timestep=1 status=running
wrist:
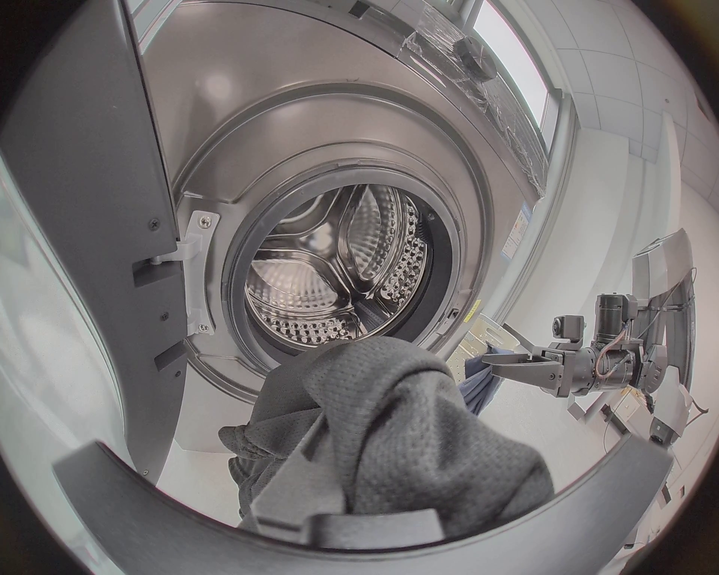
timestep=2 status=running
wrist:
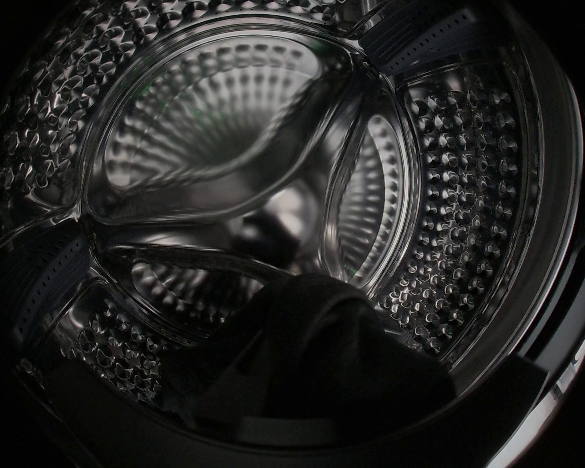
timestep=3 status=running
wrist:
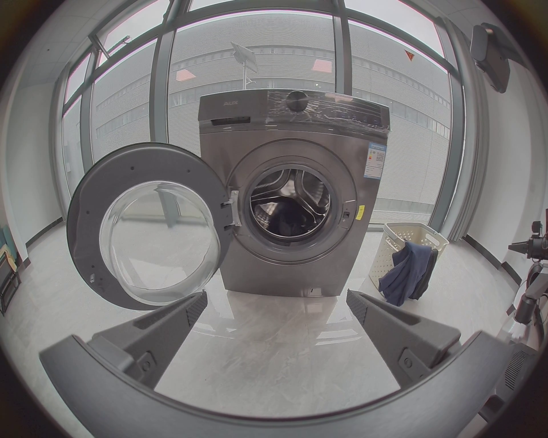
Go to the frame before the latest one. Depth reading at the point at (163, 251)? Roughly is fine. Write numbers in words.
One hundred forty-two millimetres

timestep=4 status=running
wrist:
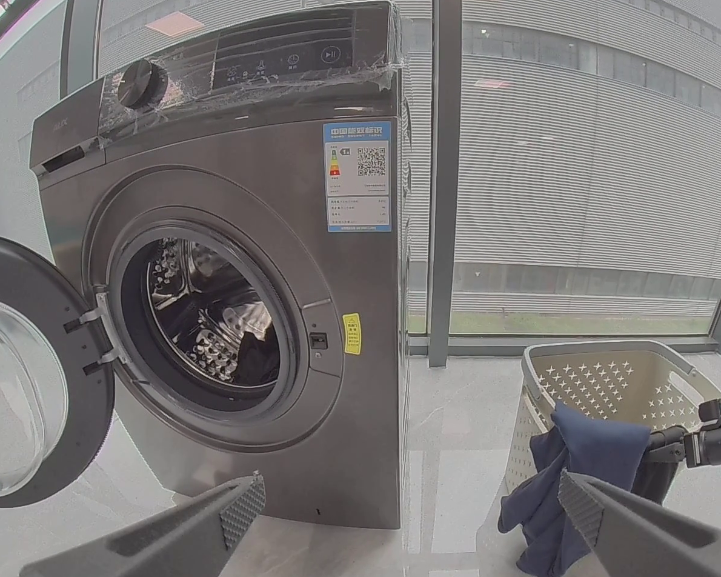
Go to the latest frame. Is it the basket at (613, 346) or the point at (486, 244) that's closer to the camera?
The basket at (613, 346)

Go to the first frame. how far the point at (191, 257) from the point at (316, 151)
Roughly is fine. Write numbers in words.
One hundred thirty-five millimetres

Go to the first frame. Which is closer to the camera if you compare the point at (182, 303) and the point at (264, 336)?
The point at (182, 303)

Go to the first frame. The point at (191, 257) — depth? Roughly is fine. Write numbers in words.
One hundred twenty-five millimetres

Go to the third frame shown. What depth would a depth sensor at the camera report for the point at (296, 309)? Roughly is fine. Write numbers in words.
Six hundred twenty-eight millimetres

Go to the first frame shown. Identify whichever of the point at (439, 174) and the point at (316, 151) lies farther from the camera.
The point at (439, 174)

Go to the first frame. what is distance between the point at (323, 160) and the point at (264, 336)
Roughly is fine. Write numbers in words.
Two hundred forty-two millimetres

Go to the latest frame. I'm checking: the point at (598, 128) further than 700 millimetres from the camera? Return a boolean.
True

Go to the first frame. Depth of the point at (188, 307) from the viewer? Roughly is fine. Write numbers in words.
One hundred fifty-two millimetres

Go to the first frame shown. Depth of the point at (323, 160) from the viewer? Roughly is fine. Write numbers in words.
One hundred forty-five millimetres

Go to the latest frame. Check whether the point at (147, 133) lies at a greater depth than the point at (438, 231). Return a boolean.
False

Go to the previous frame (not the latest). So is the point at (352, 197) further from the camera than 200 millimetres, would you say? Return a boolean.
True

